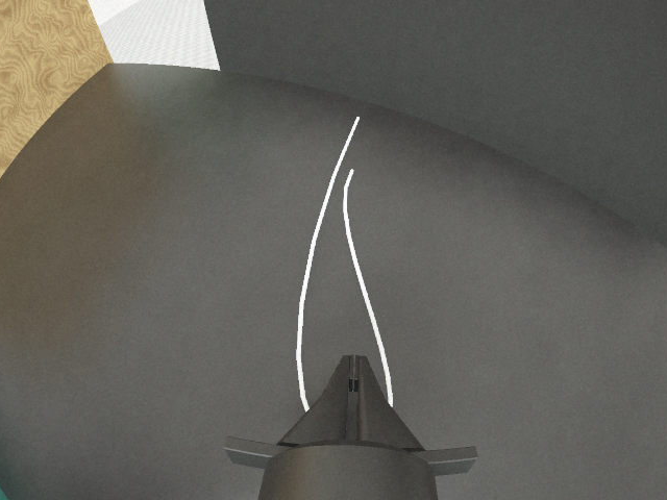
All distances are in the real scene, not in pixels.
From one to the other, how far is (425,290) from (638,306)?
25.3 centimetres

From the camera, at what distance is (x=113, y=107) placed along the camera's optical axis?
0.351 metres

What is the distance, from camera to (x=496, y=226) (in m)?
0.250

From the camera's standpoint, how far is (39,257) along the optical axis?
241mm

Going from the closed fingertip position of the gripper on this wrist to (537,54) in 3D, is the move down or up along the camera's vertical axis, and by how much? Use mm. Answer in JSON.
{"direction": "up", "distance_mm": 419}

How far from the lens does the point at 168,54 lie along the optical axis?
66.56 inches

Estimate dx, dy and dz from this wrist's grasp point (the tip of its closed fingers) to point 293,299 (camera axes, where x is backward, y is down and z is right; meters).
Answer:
(-0.075, -0.020, -0.040)

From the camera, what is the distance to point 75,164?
0.302 metres

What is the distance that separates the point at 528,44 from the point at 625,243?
39.8 cm

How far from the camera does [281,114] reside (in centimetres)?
31.6

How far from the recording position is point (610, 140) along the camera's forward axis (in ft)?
1.414

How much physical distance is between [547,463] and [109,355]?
1.187 ft

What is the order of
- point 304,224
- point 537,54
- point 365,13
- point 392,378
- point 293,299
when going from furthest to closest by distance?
point 365,13 > point 537,54 > point 304,224 > point 293,299 > point 392,378

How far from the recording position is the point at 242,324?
21.5 cm

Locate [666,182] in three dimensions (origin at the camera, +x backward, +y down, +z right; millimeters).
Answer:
(-393, -158, 763)

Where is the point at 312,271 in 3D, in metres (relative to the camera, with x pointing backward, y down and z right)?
(-0.233, 0.016, -0.016)

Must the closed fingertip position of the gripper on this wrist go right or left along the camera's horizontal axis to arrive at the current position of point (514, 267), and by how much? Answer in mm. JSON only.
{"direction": "right", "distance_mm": 144}

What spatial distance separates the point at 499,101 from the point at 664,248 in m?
0.435

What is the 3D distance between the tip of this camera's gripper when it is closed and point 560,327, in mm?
190

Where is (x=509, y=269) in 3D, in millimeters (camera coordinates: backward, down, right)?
(-231, 16, 148)

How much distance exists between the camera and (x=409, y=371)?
0.650 feet

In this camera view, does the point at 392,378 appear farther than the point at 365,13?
No

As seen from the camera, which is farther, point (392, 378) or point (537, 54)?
point (537, 54)

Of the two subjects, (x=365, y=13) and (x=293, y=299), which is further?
(x=365, y=13)

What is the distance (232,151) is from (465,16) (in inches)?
19.02

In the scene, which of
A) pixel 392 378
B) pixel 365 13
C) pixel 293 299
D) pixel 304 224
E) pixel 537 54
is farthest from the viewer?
pixel 365 13

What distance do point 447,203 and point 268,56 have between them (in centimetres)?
69.0
